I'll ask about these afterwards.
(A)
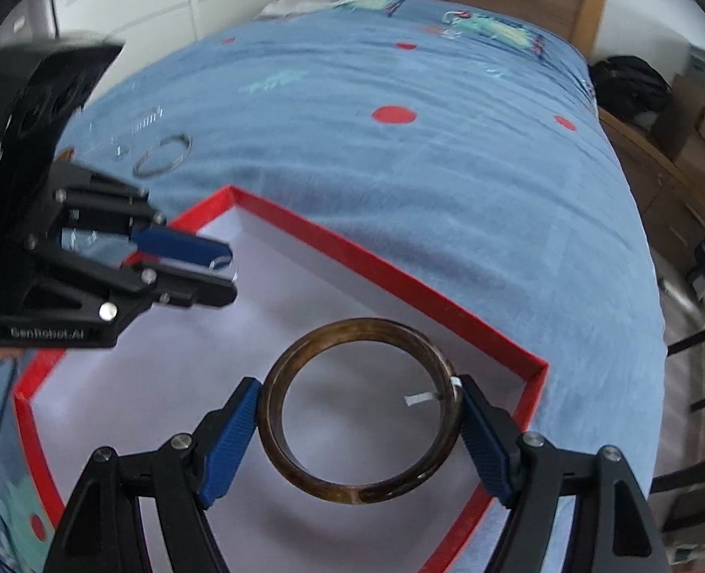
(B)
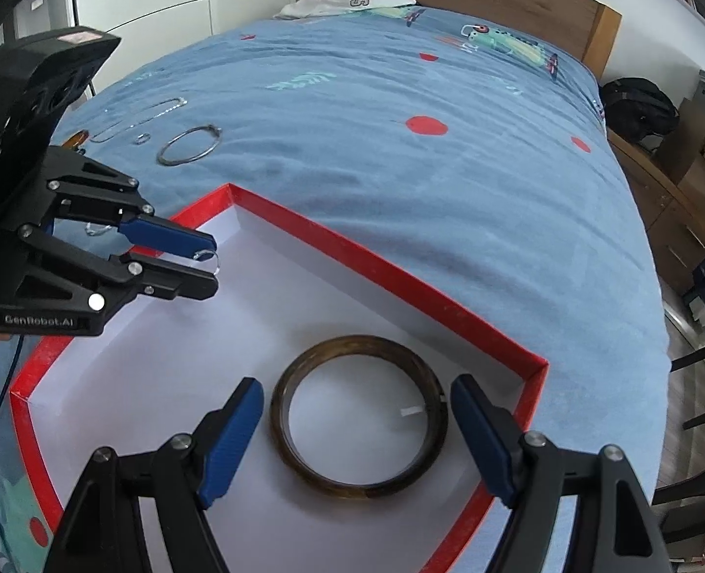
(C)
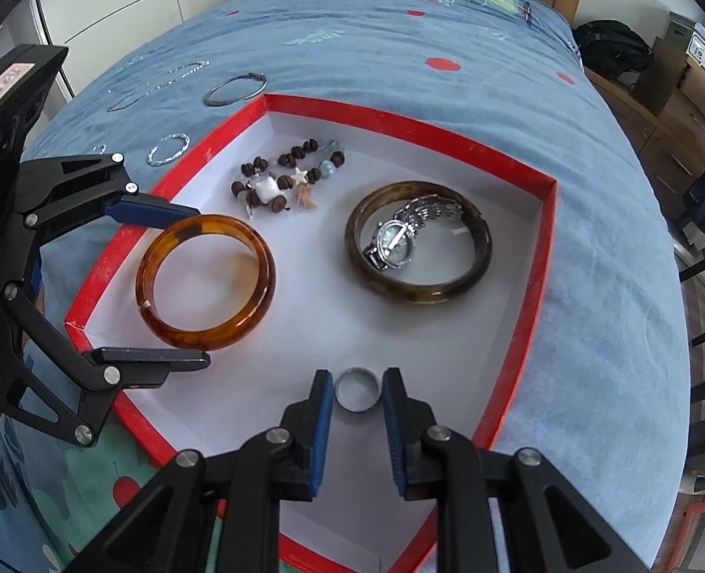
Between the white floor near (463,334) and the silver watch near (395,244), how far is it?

approx. 5.5 cm

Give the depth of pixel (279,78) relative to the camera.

approx. 25.6 cm

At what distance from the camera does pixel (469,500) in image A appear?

approx. 9.7 cm

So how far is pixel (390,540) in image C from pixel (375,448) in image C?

approx. 4.4 cm

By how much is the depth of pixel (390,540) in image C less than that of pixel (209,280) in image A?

4.2 cm

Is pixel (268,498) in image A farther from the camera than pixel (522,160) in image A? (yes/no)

no

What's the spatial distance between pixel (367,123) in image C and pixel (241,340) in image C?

approx. 14.5 cm

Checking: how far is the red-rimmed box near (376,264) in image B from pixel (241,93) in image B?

approx. 33.8 cm

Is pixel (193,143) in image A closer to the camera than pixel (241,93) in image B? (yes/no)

yes

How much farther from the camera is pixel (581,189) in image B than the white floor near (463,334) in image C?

11.8 cm

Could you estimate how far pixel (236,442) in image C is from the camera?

approx. 11.2 cm

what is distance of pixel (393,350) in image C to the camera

approx. 13.0 cm

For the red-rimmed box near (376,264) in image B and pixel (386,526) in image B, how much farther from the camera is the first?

approx. 5.9 cm

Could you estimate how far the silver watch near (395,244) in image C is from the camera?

approx. 15.0 cm

